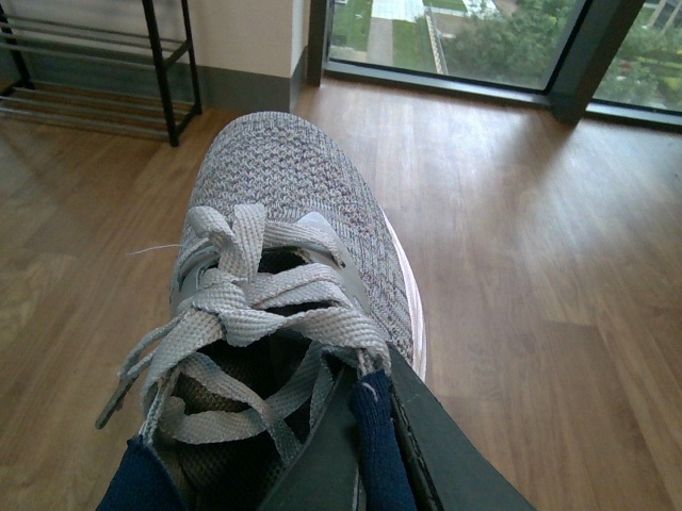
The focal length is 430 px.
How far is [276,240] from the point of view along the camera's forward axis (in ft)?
0.375

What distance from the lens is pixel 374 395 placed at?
0.239 ft

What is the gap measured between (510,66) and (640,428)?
1329mm

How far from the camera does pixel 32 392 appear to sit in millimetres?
585

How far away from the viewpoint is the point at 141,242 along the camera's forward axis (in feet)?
2.642

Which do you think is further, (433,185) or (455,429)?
(433,185)

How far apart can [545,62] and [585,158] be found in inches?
17.79

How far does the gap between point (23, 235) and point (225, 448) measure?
88.2cm

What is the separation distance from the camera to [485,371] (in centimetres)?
69.5

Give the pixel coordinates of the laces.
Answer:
[256,289]

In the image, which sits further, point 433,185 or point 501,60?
point 501,60

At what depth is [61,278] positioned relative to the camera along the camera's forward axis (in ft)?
2.374

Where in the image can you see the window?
(478, 43)

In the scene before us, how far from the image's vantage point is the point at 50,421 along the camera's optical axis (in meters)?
0.562

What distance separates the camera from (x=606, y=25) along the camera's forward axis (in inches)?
50.40

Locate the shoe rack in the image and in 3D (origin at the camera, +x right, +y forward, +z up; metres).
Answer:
[162,73], at (-0.420, 0.989, 0.438)

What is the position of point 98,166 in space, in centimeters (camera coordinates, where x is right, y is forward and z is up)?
(-55.0, 95.4, 21.3)

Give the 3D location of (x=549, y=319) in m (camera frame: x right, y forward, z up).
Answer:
(0.394, 0.799, -0.113)

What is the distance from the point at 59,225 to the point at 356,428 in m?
0.925

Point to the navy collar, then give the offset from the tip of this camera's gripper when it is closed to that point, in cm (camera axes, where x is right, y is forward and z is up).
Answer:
[382,447], offset (-0.2, -3.5, -0.7)

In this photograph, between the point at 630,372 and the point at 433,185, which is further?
the point at 433,185
